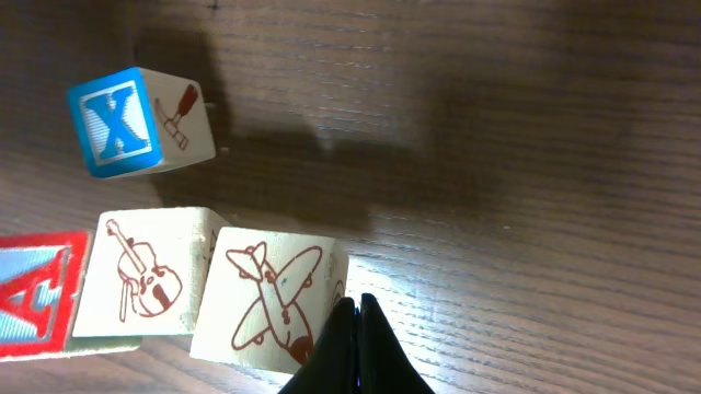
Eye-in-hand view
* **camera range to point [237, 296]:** 83 mm
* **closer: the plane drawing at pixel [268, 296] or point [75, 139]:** the plane drawing at pixel [268, 296]
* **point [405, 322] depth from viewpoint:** 131 mm
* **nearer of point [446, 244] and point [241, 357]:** point [241, 357]
